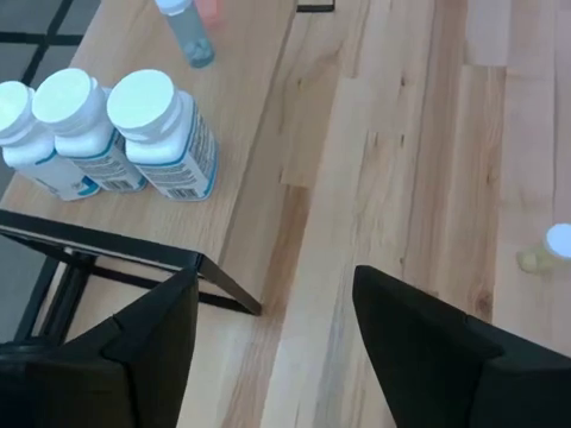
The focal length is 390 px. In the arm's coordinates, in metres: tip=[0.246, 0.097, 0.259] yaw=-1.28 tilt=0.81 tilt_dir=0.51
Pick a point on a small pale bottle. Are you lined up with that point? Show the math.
Small pale bottle: pixel (564, 245)
Going straight down, the gripper lands at: (318, 363)
Gap right in the picture: about 0.190 m
Gap up in the picture: about 0.073 m
Picture right, in the arm's axes = (cos(yaw), sin(yaw)) = (cos(-1.28), sin(-1.28)) = (0.287, -0.958)
Picture up, in the arm's axes = (-sin(yaw), cos(yaw)) = (0.958, 0.287)
Move = gap right * picture right + gap up * picture up = 0.190 * (0.287, -0.958) + 0.073 * (0.958, 0.287) = (0.124, -0.161) m
New position = tip + move = (0.246, 0.097) + (0.124, -0.161) = (0.370, -0.064) m
Length of the move = sqrt(0.124^2 + (-0.161)^2) = 0.203 m
Lined up (within 0.02 m)? 0.203 >= 0.02, so no
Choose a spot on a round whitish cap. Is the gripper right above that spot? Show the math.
Round whitish cap: pixel (142, 96)
Going straight down, the gripper lands at: (318, 363)
Gap right in the picture: about -0.072 m
Gap up in the picture: about 0.118 m
Picture right, in the arm's axes = (cos(yaw), sin(yaw)) = (cos(-1.28), sin(-1.28)) = (0.287, -0.958)
Picture up, in the arm's axes = (-sin(yaw), cos(yaw)) = (0.958, 0.287)
Move = gap right * picture right + gap up * picture up = -0.072 * (0.287, -0.958) + 0.118 * (0.958, 0.287) = (0.092, 0.103) m
New position = tip + move = (0.246, 0.097) + (0.092, 0.103) = (0.338, 0.200) m
Length of the move = sqrt(0.092^2 + 0.103^2) = 0.138 m
Lined up (within 0.02 m)? 0.138 >= 0.02, so no
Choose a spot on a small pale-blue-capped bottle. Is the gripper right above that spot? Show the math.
Small pale-blue-capped bottle: pixel (196, 57)
Going straight down, the gripper lands at: (318, 363)
Gap right in the picture: about -0.069 m
Gap up in the picture: about 0.218 m
Picture right, in the arm's axes = (cos(yaw), sin(yaw)) = (cos(-1.28), sin(-1.28)) = (0.287, -0.958)
Picture up, in the arm's axes = (-sin(yaw), cos(yaw)) = (0.958, 0.287)
Move = gap right * picture right + gap up * picture up = -0.069 * (0.287, -0.958) + 0.218 * (0.958, 0.287) = (0.189, 0.129) m
New position = tip + move = (0.246, 0.097) + (0.189, 0.129) = (0.435, 0.226) m
Length of the move = sqrt(0.189^2 + 0.129^2) = 0.229 m
Lined up (within 0.02 m)? 0.229 >= 0.02, so no
